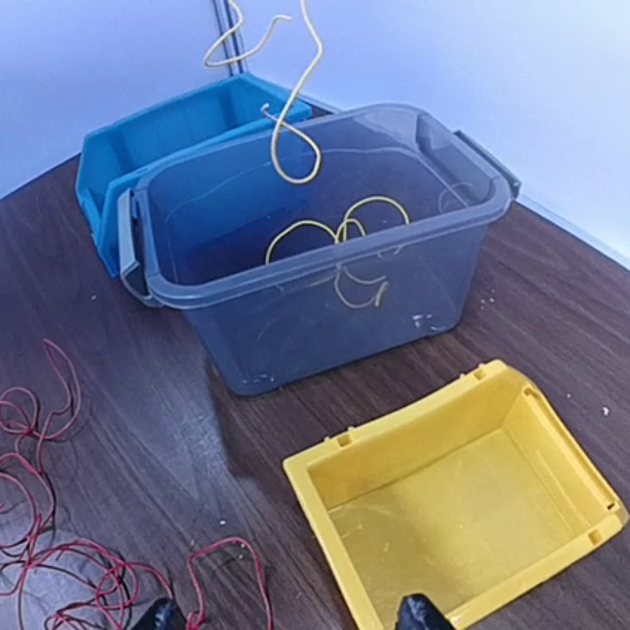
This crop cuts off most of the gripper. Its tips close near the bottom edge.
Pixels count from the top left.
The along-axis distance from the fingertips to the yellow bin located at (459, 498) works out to 7.2 inches.
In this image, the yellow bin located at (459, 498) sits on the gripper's right.
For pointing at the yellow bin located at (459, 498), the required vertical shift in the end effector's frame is down.
